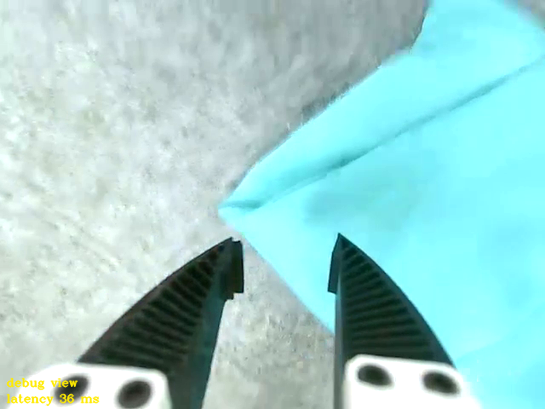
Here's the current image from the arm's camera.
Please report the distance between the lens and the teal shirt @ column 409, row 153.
Looks like 167mm.

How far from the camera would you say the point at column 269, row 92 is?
The point at column 269, row 92 sits about 152mm away.

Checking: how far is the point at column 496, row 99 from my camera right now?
It's roughly 157mm from the lens.

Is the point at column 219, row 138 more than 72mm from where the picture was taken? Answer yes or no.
yes

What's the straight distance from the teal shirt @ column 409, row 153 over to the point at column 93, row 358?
About 140mm, straight-line.

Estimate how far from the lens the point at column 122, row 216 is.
It's roughly 178mm from the lens.

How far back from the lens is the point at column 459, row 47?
149mm from the camera.

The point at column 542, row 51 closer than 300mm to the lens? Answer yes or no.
yes

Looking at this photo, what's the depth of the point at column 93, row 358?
It's 82mm away.

